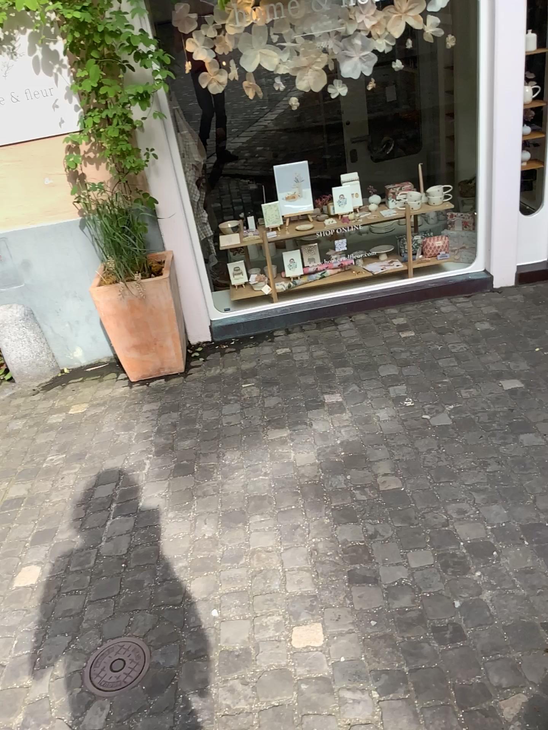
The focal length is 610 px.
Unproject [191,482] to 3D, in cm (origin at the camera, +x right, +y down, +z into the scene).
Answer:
(-34, 52, 252)

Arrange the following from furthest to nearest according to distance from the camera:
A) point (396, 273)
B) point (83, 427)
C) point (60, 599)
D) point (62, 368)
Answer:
1. point (396, 273)
2. point (62, 368)
3. point (83, 427)
4. point (60, 599)

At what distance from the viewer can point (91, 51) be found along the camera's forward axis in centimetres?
284

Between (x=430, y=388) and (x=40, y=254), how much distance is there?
2.30m

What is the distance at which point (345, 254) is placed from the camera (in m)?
4.29

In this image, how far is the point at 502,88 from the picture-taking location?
3.32m

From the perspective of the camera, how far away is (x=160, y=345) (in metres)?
3.38

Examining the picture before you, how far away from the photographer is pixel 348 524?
7.08 ft

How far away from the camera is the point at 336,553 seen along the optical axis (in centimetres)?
203

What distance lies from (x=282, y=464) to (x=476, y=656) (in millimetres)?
1086

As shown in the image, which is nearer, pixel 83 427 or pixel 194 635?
pixel 194 635

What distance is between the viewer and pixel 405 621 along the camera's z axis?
1762 mm

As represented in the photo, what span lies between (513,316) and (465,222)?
1.16m

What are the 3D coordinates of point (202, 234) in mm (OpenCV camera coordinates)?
(-528, -931, 4578)

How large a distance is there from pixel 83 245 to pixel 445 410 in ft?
7.24

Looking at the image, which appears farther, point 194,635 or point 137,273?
point 137,273

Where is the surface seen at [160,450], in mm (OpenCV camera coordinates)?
(-518, 429, 2785)

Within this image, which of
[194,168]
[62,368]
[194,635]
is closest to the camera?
[194,635]

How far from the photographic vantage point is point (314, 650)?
1694mm

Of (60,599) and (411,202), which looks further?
(411,202)

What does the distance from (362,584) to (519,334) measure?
196 cm

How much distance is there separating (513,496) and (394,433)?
60 centimetres

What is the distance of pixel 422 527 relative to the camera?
2.11 meters
